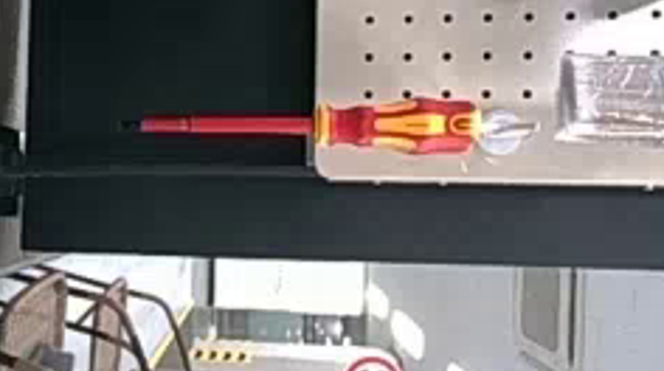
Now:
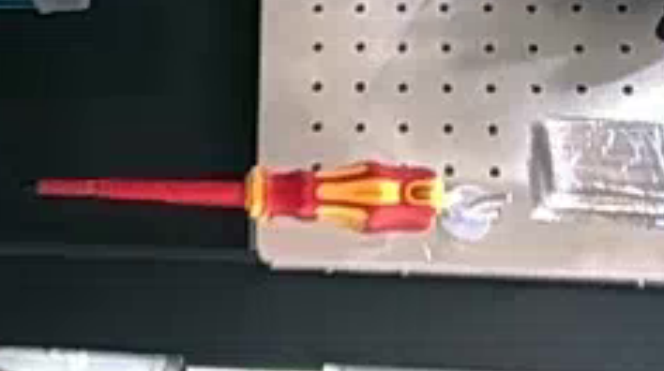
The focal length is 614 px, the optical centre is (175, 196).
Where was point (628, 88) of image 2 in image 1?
[656, 13]
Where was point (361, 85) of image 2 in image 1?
[410, 17]
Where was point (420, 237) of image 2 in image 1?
[459, 157]
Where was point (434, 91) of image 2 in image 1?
[476, 20]
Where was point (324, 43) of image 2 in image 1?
out of view
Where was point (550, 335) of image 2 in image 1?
[566, 233]
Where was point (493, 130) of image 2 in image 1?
[528, 56]
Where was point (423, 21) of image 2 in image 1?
out of view
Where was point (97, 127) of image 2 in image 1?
[167, 59]
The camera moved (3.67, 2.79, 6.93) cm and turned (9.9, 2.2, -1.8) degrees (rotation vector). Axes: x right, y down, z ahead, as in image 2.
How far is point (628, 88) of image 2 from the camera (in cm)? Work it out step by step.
In image 1: (656, 13)
Lens distortion: small
With the camera's turn undone = (656, 13) rotated by (-9.9, -2.2, 1.8) degrees = (608, 141)
Parallax in y = 141 - 88 = 53 px
Pixels from centre = 141 - 196 = -55 px
Depth = (focal length * move down - pixels from centre * move ahead) / parallax = (614 * 2.79 - (-55) * 6.93) / 53 = (1713.06 - (-381.15)) / 53 = 2094.21 / 53 = 39.5 cm
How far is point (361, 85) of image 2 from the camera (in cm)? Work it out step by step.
In image 1: (410, 17)
Lens distortion: small
With the camera's turn undone = (410, 17) rotated by (-9.9, -2.2, 1.8) degrees = (380, 136)
Parallax in y = 136 - 85 = 51 px
Pixels from centre = 136 - 196 = -60 px
Depth = (focal length * move down - pixels from centre * move ahead) / parallax = (614 * 2.79 - (-60) * 6.93) / 51 = (1713.06 - (-415.8)) / 51 = 2128.86 / 51 = 41.7 cm
